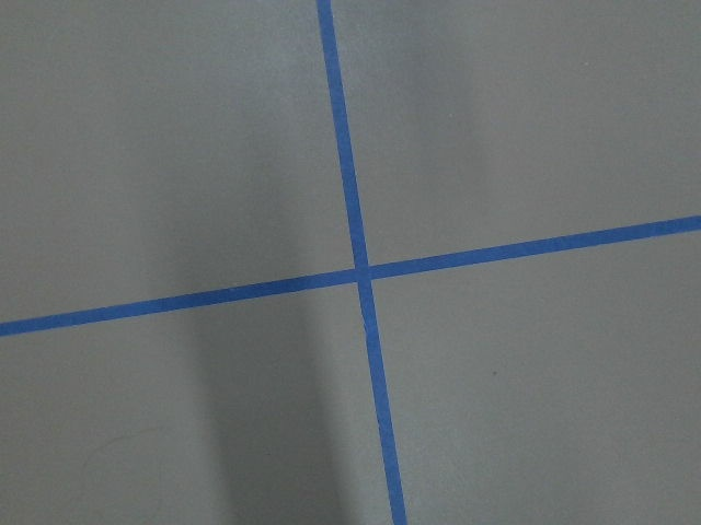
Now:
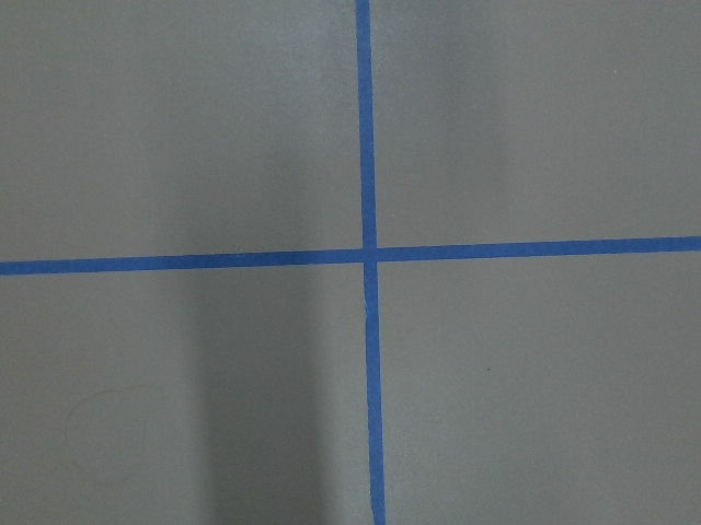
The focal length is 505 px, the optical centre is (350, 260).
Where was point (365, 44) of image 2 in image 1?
[333, 66]
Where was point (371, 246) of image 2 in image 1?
[363, 265]
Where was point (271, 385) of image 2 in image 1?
[280, 414]
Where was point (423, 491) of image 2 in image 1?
[443, 501]
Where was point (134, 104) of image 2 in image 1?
[112, 151]
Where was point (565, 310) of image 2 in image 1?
[562, 306]
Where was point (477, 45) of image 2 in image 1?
[444, 54]
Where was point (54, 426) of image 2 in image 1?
[70, 479]
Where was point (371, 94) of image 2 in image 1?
[346, 115]
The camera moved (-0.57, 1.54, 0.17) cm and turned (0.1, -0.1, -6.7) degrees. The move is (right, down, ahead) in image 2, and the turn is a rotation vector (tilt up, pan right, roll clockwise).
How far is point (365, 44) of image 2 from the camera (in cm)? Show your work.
Match in image 1: (333, 66)
Lens distortion: small
With the camera's turn undone = (333, 66) rotated by (-0.1, 0.1, 6.7) degrees = (357, 66)
Disparity in y = 66 − 44 = 22 px
Pixels from centre = 66 − 260 = -194 px
Depth = (focal length × move down − pixels from centre × move ahead) ÷ disparity = (505 × 1.54 − (-194) × 0.17) ÷ 22 = (777.7 − (-32.98)) ÷ 22 = 810.68 ÷ 22 = 36.8 cm
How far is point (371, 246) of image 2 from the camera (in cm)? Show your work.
Match in image 1: (363, 265)
Lens distortion: small
With the camera's turn undone = (363, 265) rotated by (-0.1, 0.1, 6.7) degrees = (363, 267)
Disparity in y = 267 − 246 = 21 px
Pixels from centre = 267 − 260 = 7 px
Depth = (focal length × move down − pixels from centre × move ahead) ÷ disparity = (505 × 1.54 − 7 × 0.17) ÷ 21 = (777.7 − 1.19) ÷ 21 = 776.51 ÷ 21 = 37.0 cm
